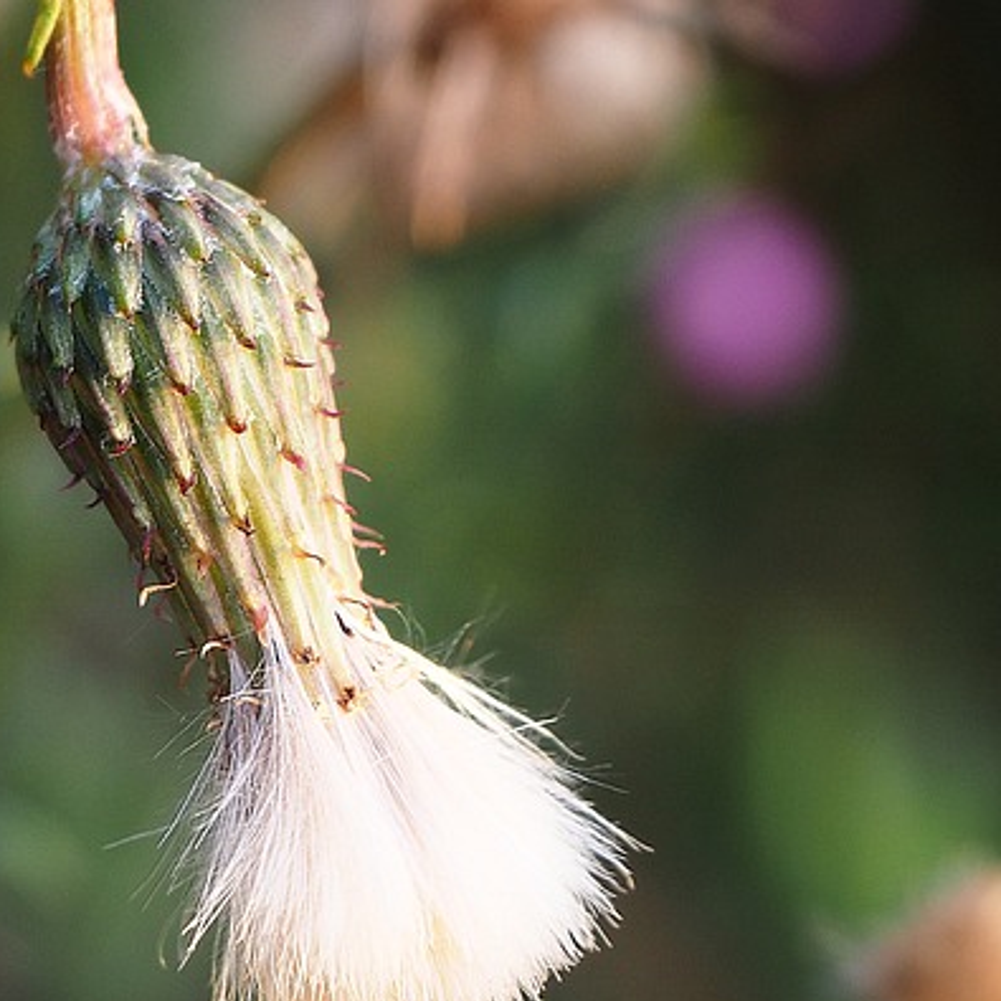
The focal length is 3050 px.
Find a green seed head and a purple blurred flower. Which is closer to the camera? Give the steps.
Green seed head: at (196, 401), depth ~ 10.1 cm
Purple blurred flower: at (746, 302), depth ~ 19.1 cm
Depths: 10.1 < 19.1
Answer: green seed head
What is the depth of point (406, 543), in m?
0.176
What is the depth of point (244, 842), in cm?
10.2
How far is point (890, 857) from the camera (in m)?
0.180
